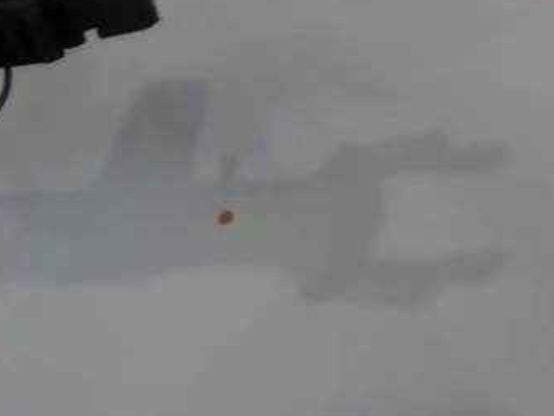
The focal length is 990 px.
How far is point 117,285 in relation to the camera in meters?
0.473

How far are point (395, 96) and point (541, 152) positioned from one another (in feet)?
0.274

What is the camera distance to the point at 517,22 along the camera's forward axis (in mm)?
496

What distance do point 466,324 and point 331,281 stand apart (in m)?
0.064

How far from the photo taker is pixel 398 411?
378 millimetres

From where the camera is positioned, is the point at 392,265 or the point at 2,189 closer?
the point at 392,265

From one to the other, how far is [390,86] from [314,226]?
89mm

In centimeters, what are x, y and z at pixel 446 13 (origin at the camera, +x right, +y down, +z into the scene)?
(8.6, -9.8, 51.8)

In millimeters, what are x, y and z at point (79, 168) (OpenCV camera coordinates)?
(-107, -21, 540)

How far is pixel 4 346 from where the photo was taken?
1.547 ft

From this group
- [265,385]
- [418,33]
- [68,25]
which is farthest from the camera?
[418,33]

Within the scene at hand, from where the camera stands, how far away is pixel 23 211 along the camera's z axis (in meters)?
0.533

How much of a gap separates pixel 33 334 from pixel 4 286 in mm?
41

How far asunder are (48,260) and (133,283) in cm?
5.8

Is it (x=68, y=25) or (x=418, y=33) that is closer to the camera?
(x=68, y=25)

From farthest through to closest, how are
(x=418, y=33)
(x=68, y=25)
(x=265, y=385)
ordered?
(x=418, y=33) > (x=265, y=385) > (x=68, y=25)

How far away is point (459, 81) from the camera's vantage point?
483 millimetres

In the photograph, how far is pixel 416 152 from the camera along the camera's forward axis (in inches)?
18.21

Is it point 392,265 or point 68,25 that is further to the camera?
point 392,265

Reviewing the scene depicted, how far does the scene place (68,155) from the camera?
551 millimetres

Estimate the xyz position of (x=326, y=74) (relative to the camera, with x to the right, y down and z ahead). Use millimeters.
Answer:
(25, -69, 520)

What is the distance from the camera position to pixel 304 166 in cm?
48.1

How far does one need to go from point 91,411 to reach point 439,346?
0.153 meters
